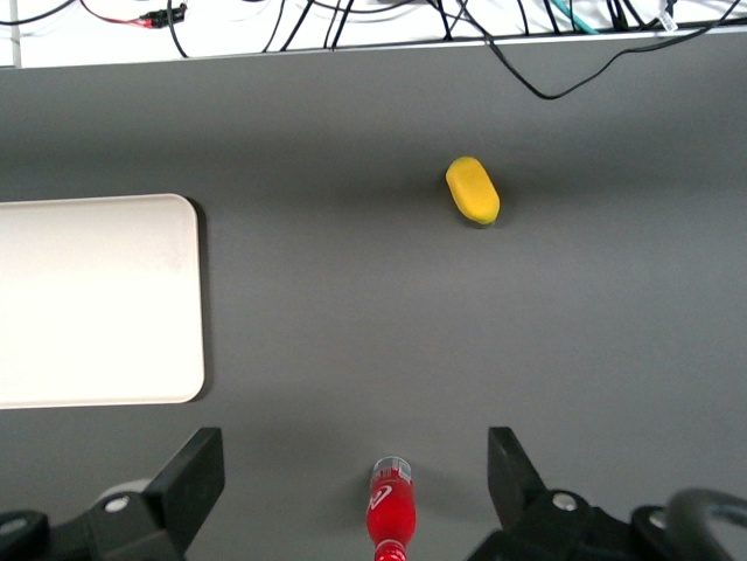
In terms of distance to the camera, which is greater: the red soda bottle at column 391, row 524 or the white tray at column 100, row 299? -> It would be the white tray.
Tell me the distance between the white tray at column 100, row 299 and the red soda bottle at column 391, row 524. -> I get 45.6cm.
